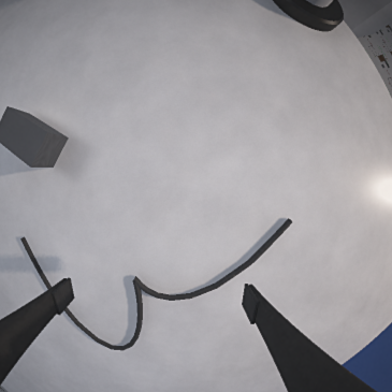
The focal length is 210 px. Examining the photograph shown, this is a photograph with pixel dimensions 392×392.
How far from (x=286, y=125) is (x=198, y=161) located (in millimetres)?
86

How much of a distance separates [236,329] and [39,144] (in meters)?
0.25

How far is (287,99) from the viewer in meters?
0.17

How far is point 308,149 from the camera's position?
17.5 cm

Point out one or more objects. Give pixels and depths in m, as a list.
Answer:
- block (29, 139): 0.129 m

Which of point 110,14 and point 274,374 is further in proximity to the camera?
point 274,374

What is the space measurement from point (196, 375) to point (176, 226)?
0.628 feet

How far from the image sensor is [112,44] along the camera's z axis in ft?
0.51

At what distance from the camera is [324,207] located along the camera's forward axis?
0.592 feet

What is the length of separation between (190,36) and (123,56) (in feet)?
0.20

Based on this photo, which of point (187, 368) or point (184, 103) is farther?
point (187, 368)

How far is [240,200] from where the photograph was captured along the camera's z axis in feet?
0.58

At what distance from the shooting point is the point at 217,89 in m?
0.17

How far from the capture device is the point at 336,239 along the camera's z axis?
184mm

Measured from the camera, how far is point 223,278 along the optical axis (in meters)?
0.18

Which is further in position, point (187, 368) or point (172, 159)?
point (187, 368)

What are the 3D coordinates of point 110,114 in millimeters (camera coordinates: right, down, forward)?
(-71, -71, 163)

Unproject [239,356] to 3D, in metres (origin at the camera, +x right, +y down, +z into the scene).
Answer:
(0.054, 0.182, 0.192)
